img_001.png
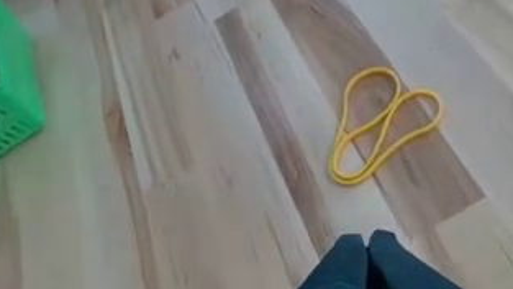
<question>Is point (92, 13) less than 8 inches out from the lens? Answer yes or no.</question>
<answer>No.</answer>
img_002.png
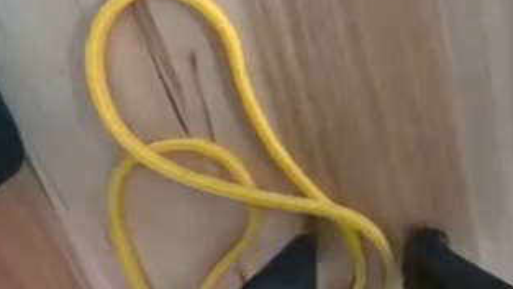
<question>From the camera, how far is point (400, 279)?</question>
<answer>4.2 inches.</answer>
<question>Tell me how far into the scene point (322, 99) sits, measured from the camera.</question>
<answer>3.8 inches.</answer>
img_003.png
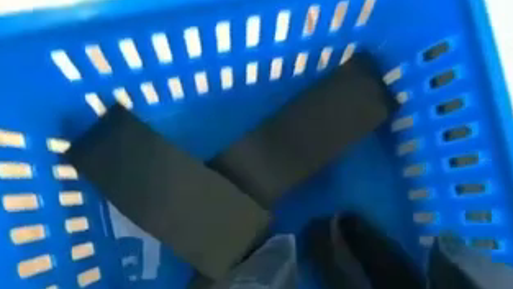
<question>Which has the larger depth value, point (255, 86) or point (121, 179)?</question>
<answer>Point (255, 86).</answer>
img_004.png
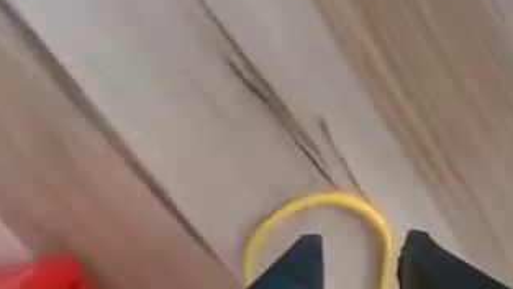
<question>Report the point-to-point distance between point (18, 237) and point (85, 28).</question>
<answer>2.4 inches.</answer>
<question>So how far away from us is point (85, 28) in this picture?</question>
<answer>4.9 inches.</answer>
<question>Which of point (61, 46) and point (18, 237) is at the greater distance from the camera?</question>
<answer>Point (18, 237).</answer>
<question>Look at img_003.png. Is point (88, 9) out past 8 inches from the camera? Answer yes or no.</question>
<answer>No.</answer>
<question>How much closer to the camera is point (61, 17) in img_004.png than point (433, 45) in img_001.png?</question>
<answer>7.2 inches.</answer>
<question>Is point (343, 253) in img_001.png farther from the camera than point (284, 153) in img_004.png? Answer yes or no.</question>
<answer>No.</answer>
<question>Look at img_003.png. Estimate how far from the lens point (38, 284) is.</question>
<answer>4.6 inches.</answer>
